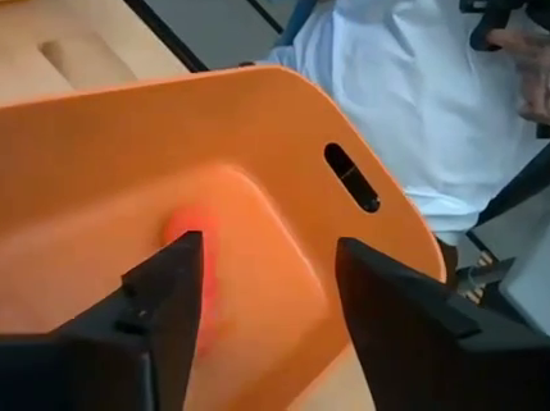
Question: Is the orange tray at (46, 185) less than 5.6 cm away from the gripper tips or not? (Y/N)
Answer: N

